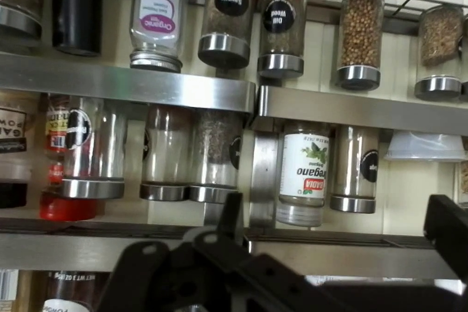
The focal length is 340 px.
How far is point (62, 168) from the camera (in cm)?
25.8
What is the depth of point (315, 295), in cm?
8.1
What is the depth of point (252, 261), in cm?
9.5
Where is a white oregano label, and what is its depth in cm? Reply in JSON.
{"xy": [305, 153], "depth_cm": 31.0}
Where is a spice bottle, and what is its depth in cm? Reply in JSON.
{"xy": [281, 64], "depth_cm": 30.9}
